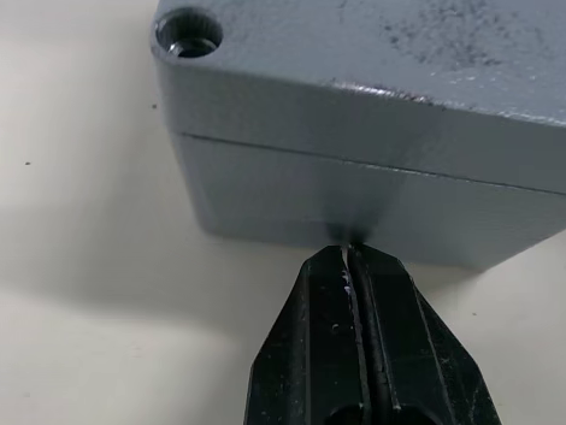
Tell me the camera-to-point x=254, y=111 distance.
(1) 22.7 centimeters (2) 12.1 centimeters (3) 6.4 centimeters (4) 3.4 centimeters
3
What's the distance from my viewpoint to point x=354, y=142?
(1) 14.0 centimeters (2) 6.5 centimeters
2
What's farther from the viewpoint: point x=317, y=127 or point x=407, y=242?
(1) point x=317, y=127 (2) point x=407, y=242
2
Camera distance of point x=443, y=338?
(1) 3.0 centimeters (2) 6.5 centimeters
2
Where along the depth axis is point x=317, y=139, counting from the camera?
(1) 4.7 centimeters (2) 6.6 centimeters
2
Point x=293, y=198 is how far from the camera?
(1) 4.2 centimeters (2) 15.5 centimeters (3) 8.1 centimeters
3
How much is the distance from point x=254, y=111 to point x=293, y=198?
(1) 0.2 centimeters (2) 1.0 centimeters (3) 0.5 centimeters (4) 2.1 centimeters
4
